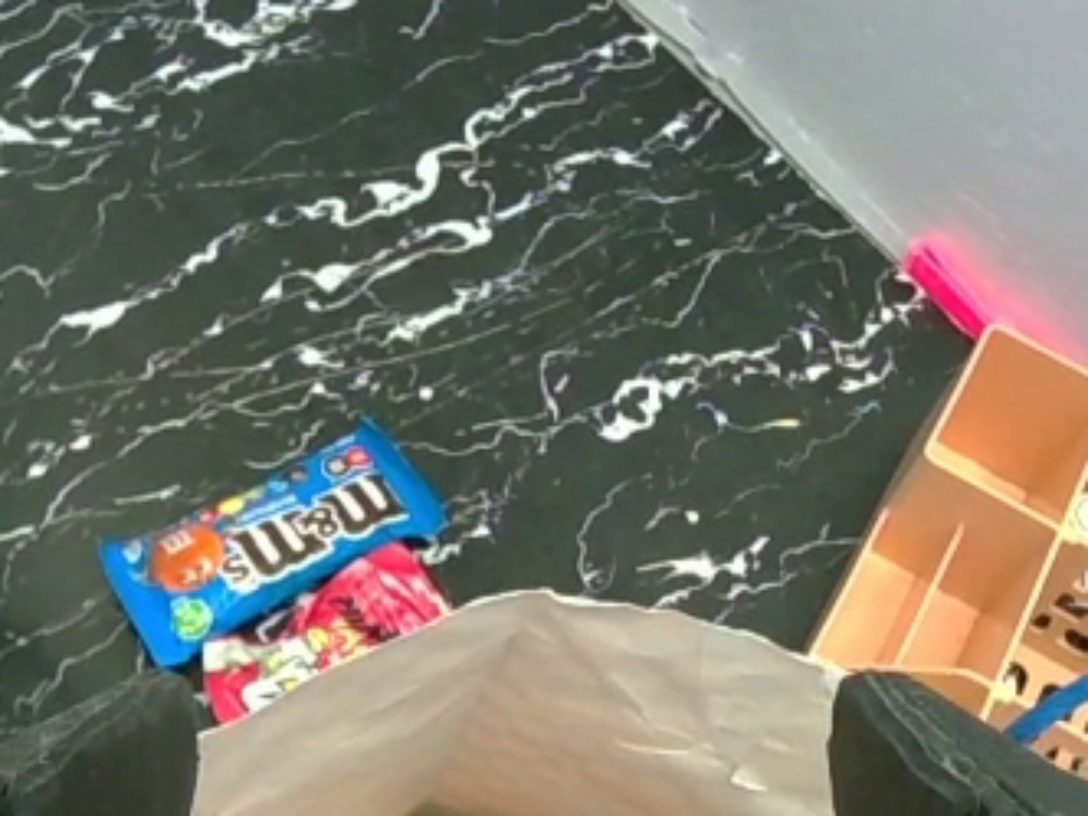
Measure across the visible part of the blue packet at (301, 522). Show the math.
Actual size: about 13.1 cm
Edge pixels: (125, 612), (408, 468)
Size in pixels = sqrt((408 - 125)^2 + (612 - 468)^2) = 318 px
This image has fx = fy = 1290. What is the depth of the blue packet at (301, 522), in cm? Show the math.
Distance = focal length * actual size / size in pixels = 1290 * 13.1 / 318 = 53.1 cm
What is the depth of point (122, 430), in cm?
56.8
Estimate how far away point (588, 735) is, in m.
0.31
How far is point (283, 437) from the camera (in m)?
0.58
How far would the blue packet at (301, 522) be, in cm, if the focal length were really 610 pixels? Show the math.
Distance = focal length * actual size / size in pixels = 610 * 13.1 / 318 = 25.1 cm
